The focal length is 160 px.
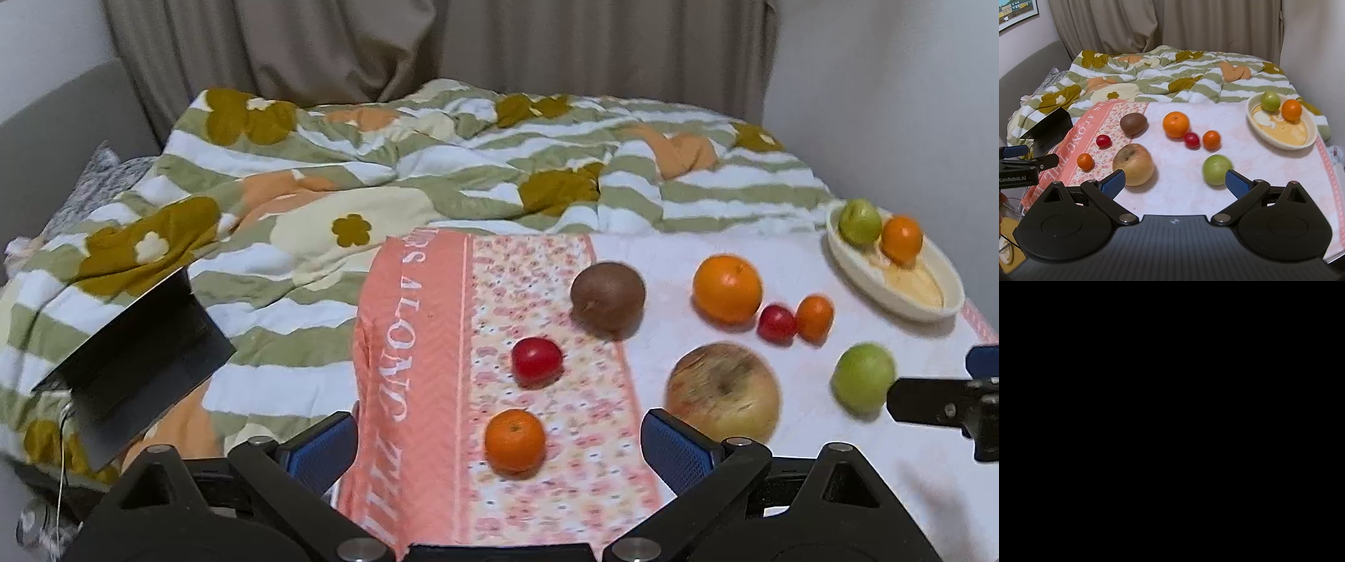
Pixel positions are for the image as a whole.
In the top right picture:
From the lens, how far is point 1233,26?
112.2 cm

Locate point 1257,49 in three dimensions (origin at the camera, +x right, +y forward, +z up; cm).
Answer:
(79.0, 124.4, 79.3)

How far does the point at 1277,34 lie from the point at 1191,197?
4.776ft

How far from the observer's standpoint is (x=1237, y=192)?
10.8 cm

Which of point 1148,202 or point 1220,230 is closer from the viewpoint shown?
point 1220,230

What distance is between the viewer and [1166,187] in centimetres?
27.0

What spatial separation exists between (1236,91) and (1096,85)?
834 mm

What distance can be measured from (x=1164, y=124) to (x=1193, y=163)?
100 mm

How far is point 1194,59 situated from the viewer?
44.09 inches

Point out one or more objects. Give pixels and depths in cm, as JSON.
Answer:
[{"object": "cream oval dish", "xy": [1280, 141], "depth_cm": 26.7}, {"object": "pink floral cloth", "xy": [1182, 190], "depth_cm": 26.3}, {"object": "small green apple", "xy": [1270, 101], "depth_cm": 34.8}]

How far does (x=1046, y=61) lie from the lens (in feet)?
3.418

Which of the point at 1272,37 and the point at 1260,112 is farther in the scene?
the point at 1272,37

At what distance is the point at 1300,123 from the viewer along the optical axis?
32.9 cm

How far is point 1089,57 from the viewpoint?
101.1 cm

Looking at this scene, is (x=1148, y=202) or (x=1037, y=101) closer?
(x=1148, y=202)

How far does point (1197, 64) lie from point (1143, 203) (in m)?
0.989

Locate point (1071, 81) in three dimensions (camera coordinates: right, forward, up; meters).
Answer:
(-0.750, 0.972, 0.382)

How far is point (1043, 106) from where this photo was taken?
771mm
